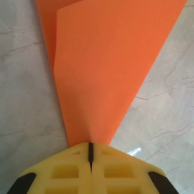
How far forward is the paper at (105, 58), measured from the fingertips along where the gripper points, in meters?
0.012
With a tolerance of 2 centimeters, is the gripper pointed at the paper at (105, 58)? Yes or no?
no
